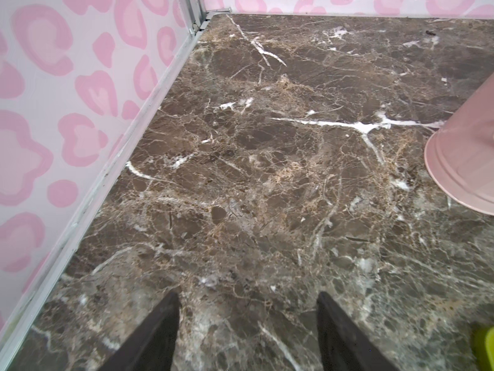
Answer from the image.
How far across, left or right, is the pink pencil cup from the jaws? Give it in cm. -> right: 16.6 cm
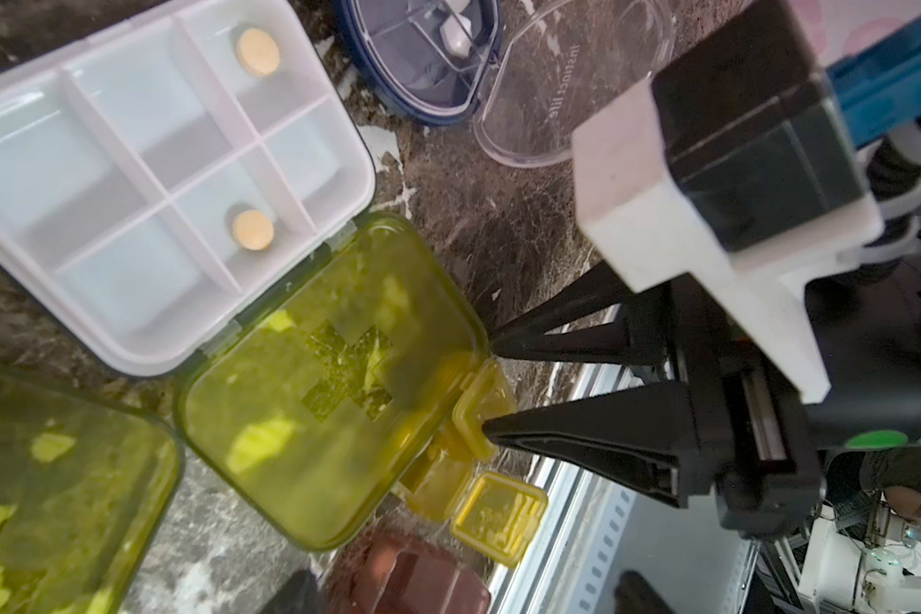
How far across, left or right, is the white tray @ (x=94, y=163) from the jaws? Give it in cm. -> left: 8.3 cm
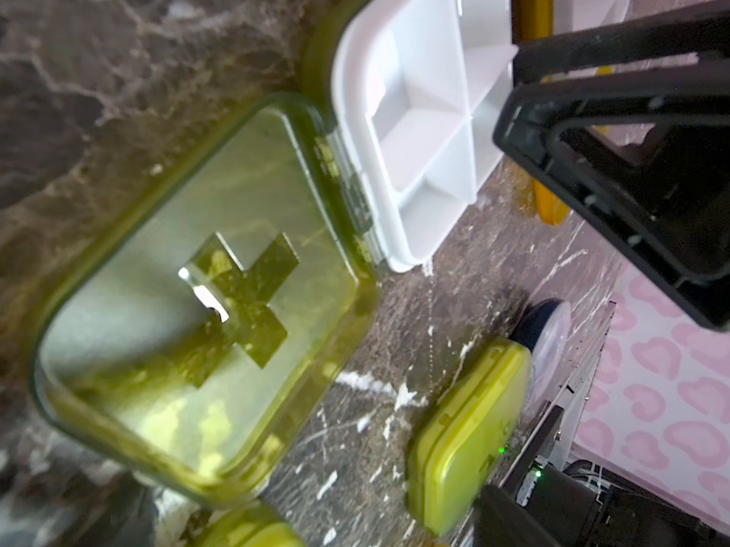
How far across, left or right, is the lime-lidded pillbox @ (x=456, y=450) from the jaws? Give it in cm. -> right: 6.8 cm
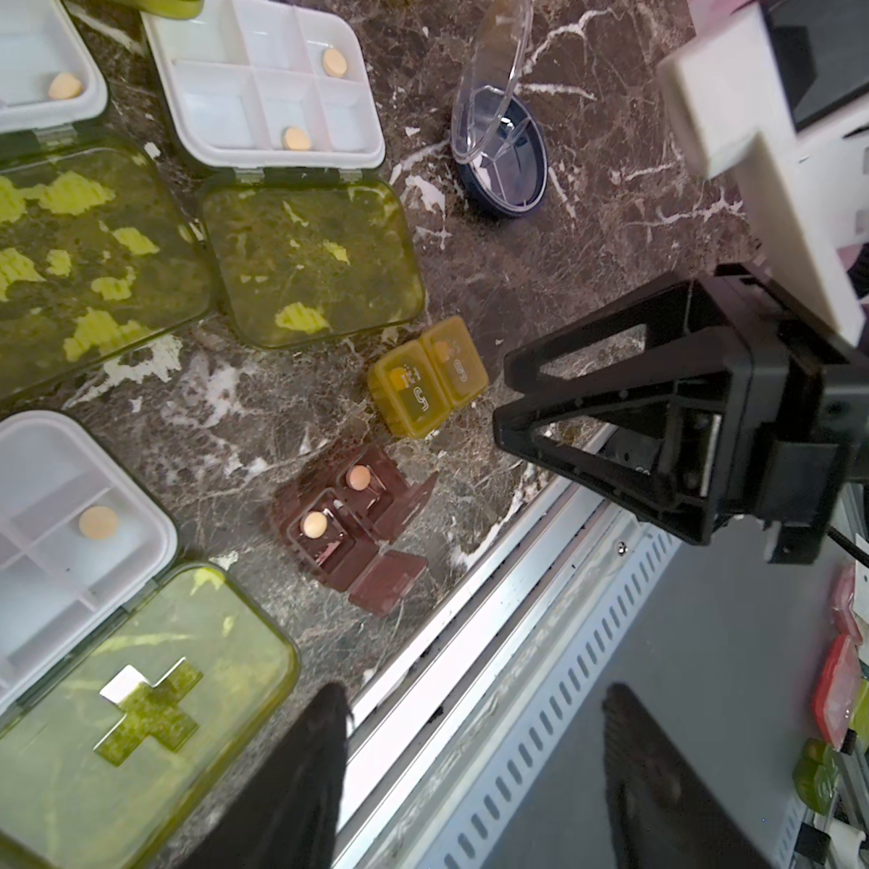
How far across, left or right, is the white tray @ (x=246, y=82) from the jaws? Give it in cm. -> left: 9.5 cm
